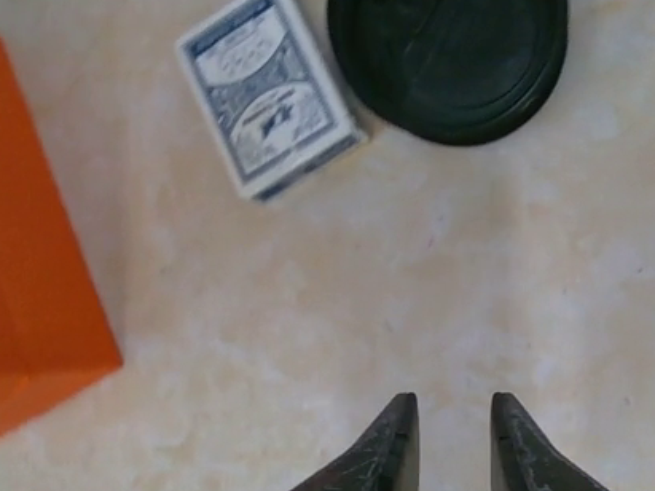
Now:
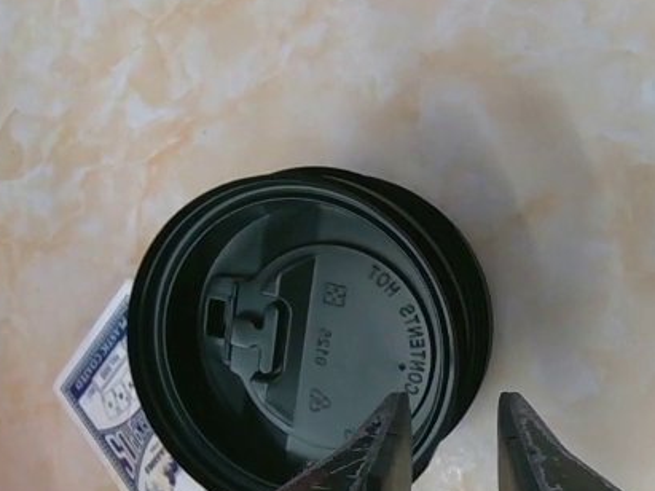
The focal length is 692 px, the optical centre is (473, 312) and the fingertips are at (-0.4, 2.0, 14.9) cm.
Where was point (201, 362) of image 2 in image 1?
[358, 21]
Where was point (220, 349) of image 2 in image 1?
[377, 15]
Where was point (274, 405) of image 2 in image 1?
[407, 62]
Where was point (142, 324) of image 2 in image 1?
out of view
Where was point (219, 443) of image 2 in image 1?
[353, 82]
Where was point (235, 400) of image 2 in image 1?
[373, 55]
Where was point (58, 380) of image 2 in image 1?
[179, 39]
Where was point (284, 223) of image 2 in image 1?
out of view
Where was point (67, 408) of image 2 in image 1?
[183, 64]
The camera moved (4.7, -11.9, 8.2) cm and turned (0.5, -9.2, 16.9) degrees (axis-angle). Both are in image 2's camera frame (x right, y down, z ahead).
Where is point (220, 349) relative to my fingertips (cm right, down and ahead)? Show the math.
Same point in image 1: (377, 15)
Lens distortion: small
Corrected for the turn = (377, 15) rotated by (-0.5, 9.2, -16.9) degrees = (408, 51)
Shift in y = 51 - 349 = -298 px
Pixels from centre = 51 - 312 = -261 px
Depth = (focal length * move down - pixels from centre * move ahead) / shift = (692 * (-11.9) - (-261) * 8.2) / (-298) = (-8234.8 - (-2140.2)) / (-298) = -6094.6 / (-298) = 20.5 cm
Right of the camera = (x - centre x) * depth / focal length = (220 - 473) * 20.5 / 692 = -7.5 cm
Down from the camera = (y - centre y) * depth / focal length = (349 - 312) * 20.5 / 692 = 1.1 cm
Offset = (right, down, depth) - fingertips = (-7.5, 1.1, 20.5) - (-0.4, 2.0, 14.9) = (-7.1, -0.9, 5.6) cm
Would the fingertips close on that exact spot? no
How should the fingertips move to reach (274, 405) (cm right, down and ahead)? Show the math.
Same point in image 1: (407, 62)
Lens distortion: small
Corrected for the turn = (407, 62) rotated by (-0.5, 9.2, -16.9) degrees = (449, 85)
Shift in y = 85 - 405 = -320 px
Pixels from centre = 85 - 312 = -227 px
Depth = (focal length * move down - pixels from centre * move ahead) / shift = (692 * (-11.9) - (-227) * 8.2) / (-320) = (-8234.8 - (-1861.4)) / (-320) = -6373.4 / (-320) = 19.9 cm
Right of the camera = (x - centre x) * depth / focal length = (274 - 473) * 19.9 / 692 = -5.7 cm
Down from the camera = (y - centre y) * depth / focal length = (405 - 312) * 19.9 / 692 = 2.7 cm
Offset = (right, down, depth) - fingertips = (-5.7, 2.7, 19.9) - (-0.4, 2.0, 14.9) = (-5.3, 0.7, 5.0) cm
Would the fingertips close on that exact spot? no
